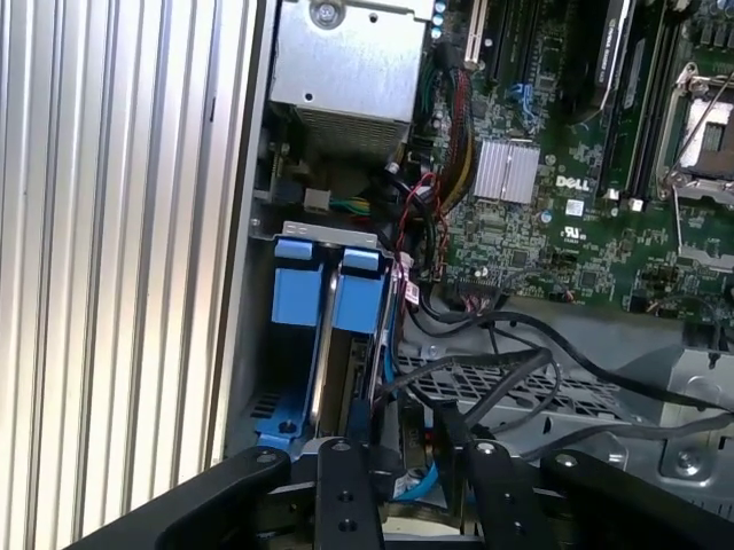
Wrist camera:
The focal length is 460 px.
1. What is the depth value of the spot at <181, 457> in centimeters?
37.8
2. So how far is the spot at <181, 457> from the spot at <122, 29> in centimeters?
34.3
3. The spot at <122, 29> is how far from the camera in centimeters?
34.1
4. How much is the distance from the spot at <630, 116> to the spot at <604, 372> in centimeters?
18.9
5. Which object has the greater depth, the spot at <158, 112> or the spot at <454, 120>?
spot at <158, 112>
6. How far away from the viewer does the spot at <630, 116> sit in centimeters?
32.6
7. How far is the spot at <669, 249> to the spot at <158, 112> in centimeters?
41.5
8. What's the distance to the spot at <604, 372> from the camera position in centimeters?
33.6
